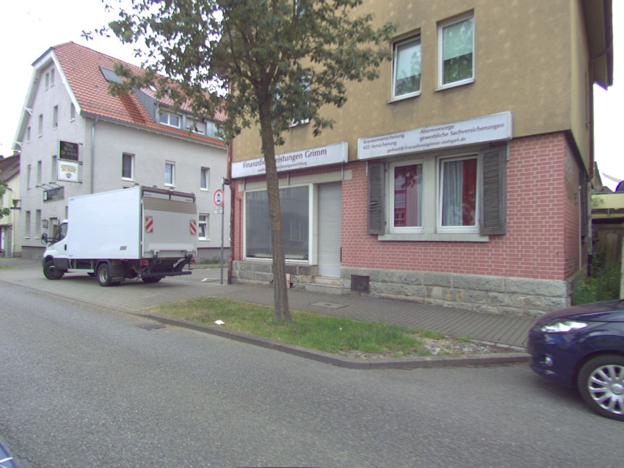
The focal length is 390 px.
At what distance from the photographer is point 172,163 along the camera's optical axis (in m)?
24.3

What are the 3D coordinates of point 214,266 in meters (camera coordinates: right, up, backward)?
(-6.82, -2.23, -26.85)

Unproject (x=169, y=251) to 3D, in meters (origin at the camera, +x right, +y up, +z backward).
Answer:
(-4.41, -0.53, -11.68)

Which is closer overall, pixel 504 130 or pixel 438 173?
pixel 504 130

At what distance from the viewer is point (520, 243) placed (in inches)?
309

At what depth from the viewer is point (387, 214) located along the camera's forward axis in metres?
9.52

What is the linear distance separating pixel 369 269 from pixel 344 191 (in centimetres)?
208

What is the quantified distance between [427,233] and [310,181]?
3.62m

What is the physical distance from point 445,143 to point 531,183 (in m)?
1.77

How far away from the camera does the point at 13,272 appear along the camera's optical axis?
60.1 feet

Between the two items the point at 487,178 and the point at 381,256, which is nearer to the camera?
the point at 487,178

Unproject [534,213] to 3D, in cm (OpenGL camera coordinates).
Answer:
(420, 37, -775)

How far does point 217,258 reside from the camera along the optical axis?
27.5m

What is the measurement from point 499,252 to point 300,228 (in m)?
5.20

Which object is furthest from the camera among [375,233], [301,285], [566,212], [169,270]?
[169,270]

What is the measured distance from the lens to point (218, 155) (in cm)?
2742

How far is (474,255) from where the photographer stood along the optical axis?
27.5ft

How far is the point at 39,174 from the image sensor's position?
2461 cm

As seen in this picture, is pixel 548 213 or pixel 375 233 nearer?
pixel 548 213

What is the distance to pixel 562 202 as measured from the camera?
7.46 metres

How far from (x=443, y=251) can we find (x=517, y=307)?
1.72 meters

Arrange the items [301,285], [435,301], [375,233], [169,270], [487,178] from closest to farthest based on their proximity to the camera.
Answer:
[487,178] < [435,301] < [375,233] < [301,285] < [169,270]

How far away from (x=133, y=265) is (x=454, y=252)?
9.67 m
